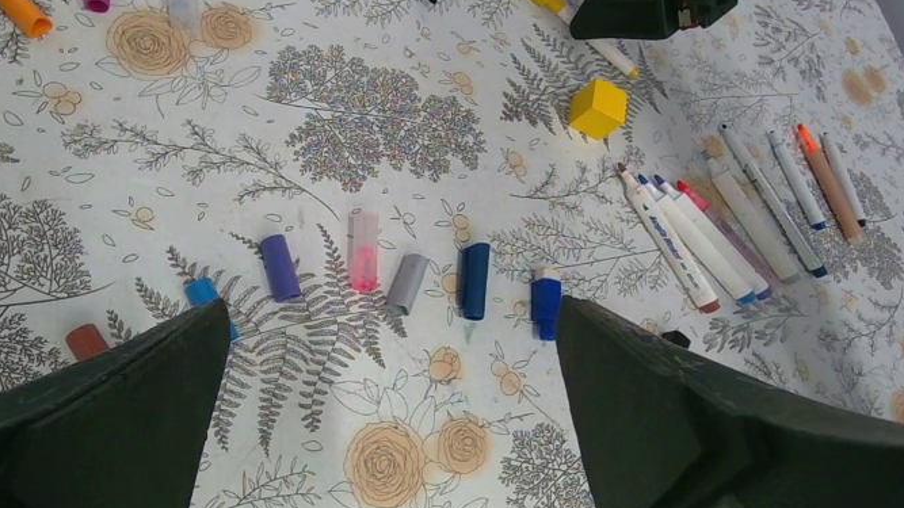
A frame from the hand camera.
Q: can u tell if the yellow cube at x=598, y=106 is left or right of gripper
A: Right for the yellow cube at x=598, y=106.
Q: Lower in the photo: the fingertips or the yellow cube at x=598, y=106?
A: The fingertips are lower in the photo.
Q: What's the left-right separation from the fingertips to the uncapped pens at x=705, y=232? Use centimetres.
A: It comes to 20.8 cm to the right.
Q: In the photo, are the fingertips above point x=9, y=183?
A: No.
